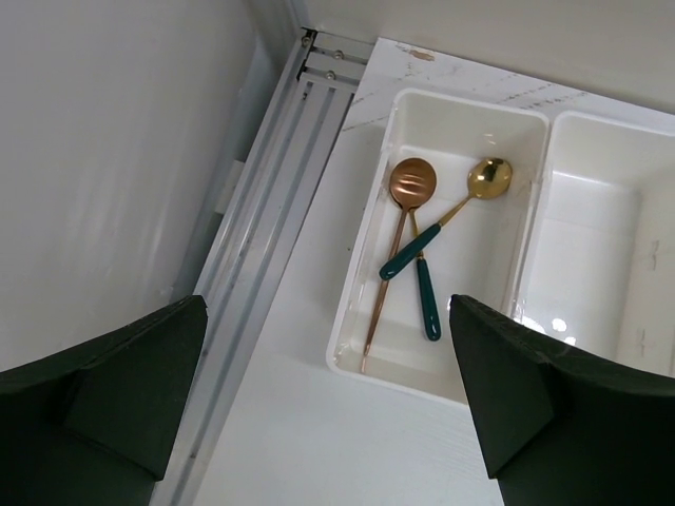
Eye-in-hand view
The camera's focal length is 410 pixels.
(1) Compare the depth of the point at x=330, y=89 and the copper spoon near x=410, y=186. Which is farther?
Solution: The point at x=330, y=89
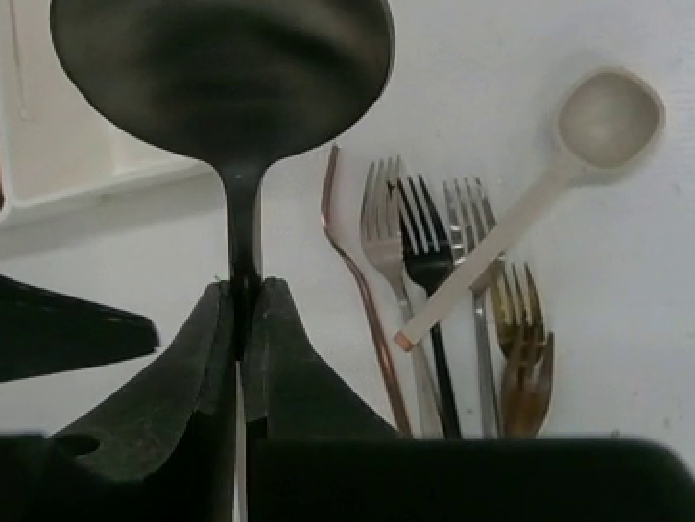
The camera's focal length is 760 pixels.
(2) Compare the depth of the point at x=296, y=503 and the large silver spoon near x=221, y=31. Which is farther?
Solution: The large silver spoon near x=221, y=31
